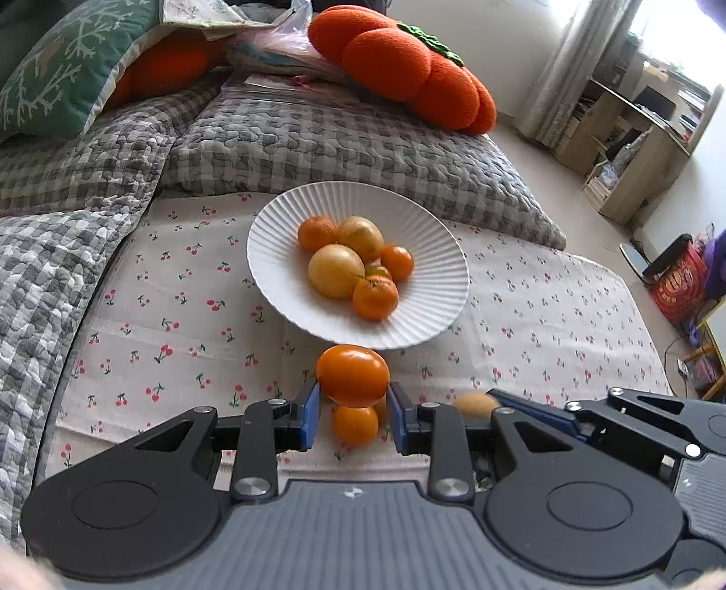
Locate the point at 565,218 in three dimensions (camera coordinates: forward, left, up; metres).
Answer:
(1.372, -1.037, 0.448)

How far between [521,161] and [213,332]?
77.62 inches

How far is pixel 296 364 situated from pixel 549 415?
19.9cm

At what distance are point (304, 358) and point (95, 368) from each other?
18.7 cm

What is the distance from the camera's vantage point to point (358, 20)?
0.369m

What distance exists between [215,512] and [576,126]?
252.7 centimetres

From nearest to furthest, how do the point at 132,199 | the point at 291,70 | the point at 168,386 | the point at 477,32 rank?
the point at 168,386
the point at 132,199
the point at 291,70
the point at 477,32

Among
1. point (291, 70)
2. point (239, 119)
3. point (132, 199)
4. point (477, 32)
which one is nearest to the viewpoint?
point (132, 199)

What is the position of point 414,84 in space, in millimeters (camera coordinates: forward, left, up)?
(393, -86, 317)

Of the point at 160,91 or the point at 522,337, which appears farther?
the point at 160,91

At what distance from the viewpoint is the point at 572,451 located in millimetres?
63

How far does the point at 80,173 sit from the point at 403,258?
0.392m

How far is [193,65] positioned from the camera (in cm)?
40.1

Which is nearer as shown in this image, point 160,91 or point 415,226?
point 415,226

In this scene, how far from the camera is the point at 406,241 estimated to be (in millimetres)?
353

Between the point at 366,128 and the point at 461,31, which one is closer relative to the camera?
the point at 366,128

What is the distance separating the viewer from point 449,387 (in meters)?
0.286

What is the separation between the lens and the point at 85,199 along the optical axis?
284mm

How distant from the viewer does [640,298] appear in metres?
1.137

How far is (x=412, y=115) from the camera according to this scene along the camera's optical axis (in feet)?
1.574

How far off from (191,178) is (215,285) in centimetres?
15.3

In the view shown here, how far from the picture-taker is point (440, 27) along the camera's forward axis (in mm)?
1521

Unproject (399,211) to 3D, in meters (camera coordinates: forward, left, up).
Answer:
(0.363, -0.052, 0.109)
